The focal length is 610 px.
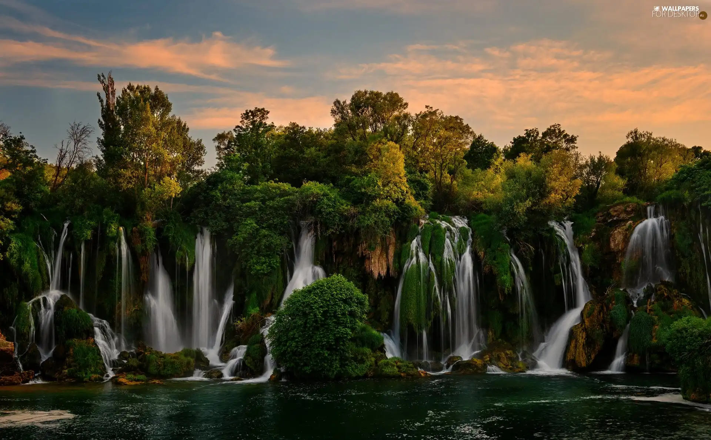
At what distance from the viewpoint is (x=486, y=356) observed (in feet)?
119

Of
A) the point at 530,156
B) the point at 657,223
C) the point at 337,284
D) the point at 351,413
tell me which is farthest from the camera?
the point at 530,156

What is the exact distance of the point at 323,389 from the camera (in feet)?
94.9

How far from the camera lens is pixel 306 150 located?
168 ft

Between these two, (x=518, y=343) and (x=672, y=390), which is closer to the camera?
(x=672, y=390)

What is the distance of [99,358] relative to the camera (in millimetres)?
34000

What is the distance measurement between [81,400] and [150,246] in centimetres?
1587

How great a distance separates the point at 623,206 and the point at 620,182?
301 inches

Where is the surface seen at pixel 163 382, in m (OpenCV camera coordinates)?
(-10.00, 8.49, 31.86)

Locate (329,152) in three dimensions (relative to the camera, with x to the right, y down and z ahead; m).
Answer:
(-2.23, -5.68, 51.34)

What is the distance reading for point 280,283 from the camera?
40.8 m

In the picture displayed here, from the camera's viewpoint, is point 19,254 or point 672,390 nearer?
point 672,390

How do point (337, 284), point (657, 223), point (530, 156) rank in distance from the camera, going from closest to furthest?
point (337, 284), point (657, 223), point (530, 156)

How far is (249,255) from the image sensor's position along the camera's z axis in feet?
135

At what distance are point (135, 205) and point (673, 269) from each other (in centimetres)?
3605

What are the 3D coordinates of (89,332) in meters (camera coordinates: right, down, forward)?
(-15.23, 6.43, 34.97)

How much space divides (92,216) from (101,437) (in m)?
23.5

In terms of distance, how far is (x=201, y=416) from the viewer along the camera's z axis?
23.1m

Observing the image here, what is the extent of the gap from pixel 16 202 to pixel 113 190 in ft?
20.3

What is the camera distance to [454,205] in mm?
50281

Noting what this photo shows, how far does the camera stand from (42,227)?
38.6m

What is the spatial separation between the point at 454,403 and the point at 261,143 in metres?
32.1
